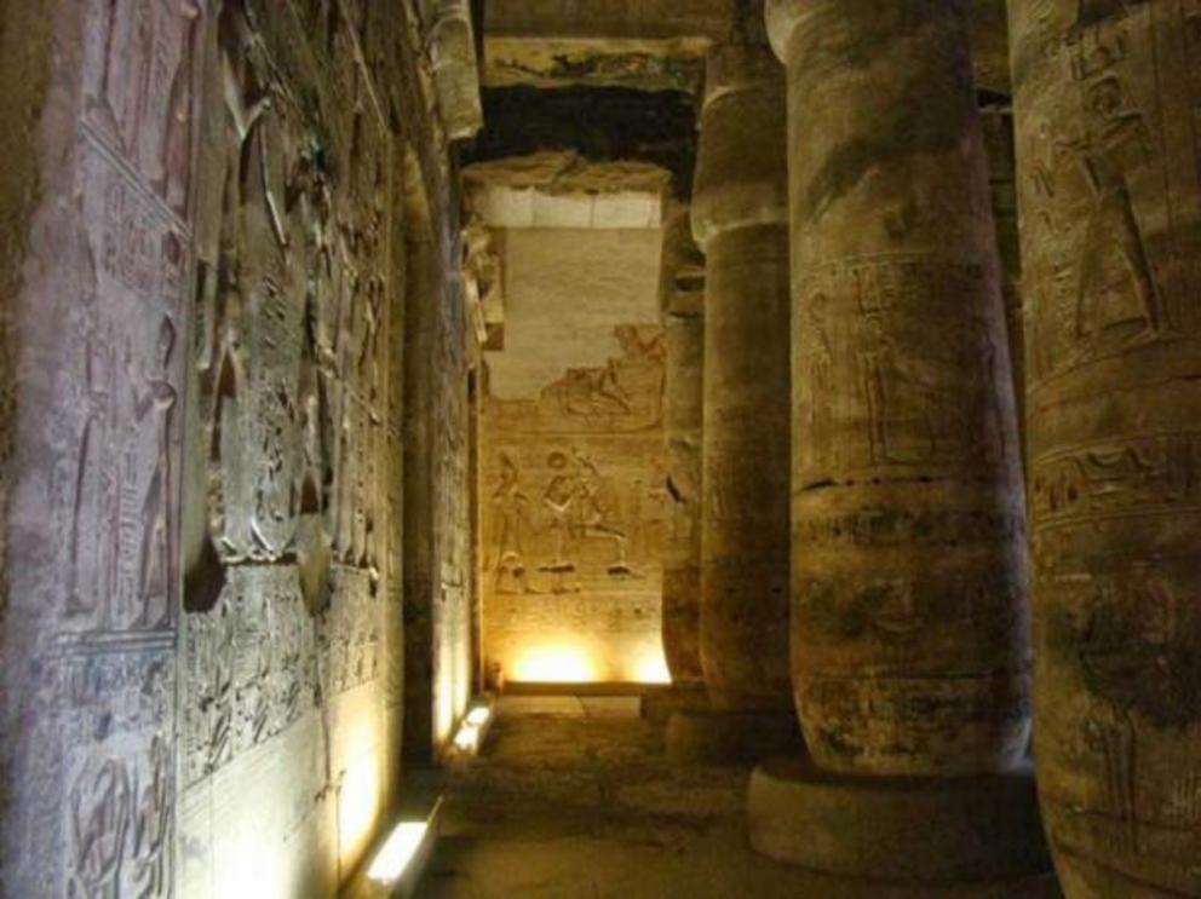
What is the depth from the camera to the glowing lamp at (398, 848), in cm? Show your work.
Opposite edges: (416, 819), (380, 883)
Physical size parallel to the image plane ≈ 29.8 cm
Size in the image = sqrt((416 - 380)^2 + (883 - 819)^2) = 73 px
Focal length ≈ 1160 px
Depth = focal length * physical size / size in the image = 1160 * 29.8 / 73 = 473.5 cm
